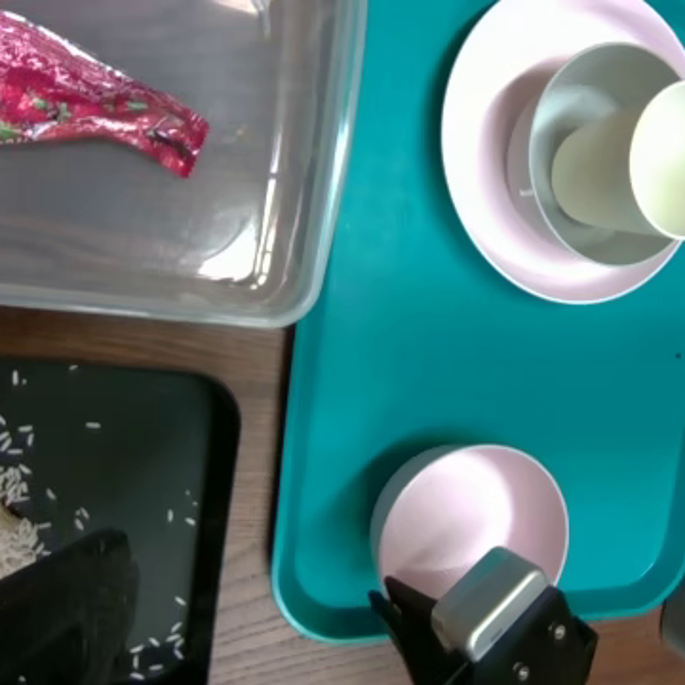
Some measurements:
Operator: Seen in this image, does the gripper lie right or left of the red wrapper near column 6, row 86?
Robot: Right.
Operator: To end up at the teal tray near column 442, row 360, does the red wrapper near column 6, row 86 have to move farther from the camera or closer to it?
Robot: Farther.
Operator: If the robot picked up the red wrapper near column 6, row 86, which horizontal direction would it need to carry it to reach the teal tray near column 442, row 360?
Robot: Right.
